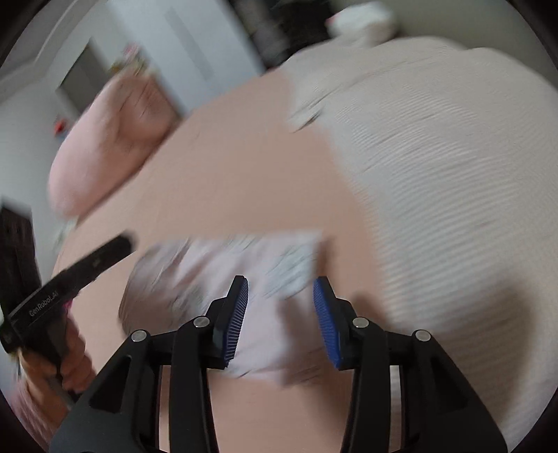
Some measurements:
**Question:** The spot at (256,61) vs the spot at (307,405), which is nearer the lens? Format: JSON
**Answer:** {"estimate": "spot at (307,405)"}

**Question:** Is the spot at (319,105) located more distant from the camera compared to the spot at (289,399)? Format: JSON
**Answer:** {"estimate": true}

**Question:** depth of the spot at (172,203) relative to the spot at (417,196), how much more
Answer in inches. Format: JSON
**Answer:** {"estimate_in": 8.7}

**Question:** Depth to the spot at (454,191), please. Answer in inches. Format: JSON
**Answer:** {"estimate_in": 4.9}

**Question:** Give an estimate of the distance between the spot at (319,105) and the spot at (454,191). Answer in inches. Format: JSON
**Answer:** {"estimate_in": 11.1}

